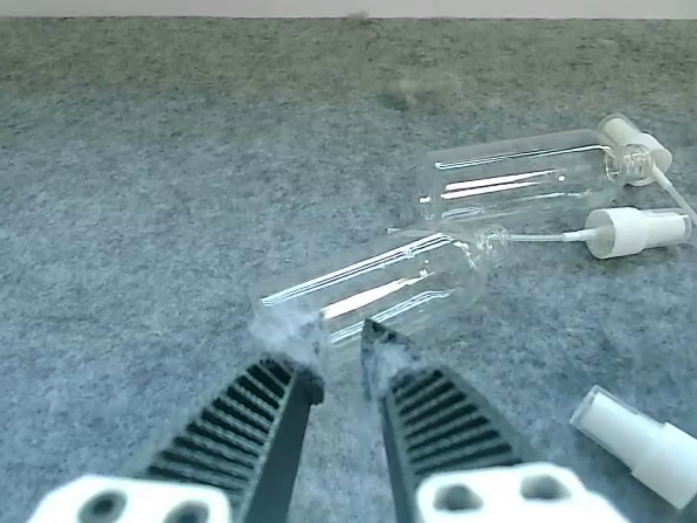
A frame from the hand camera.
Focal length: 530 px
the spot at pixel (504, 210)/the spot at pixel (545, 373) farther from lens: The spot at pixel (504, 210).
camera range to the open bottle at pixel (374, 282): 24.6 centimeters.
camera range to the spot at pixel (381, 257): 25.5 centimeters.
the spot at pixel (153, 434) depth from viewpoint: 20.3 centimeters.
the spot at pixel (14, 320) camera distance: 23.9 centimeters.
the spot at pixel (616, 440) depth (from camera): 18.4 centimeters.
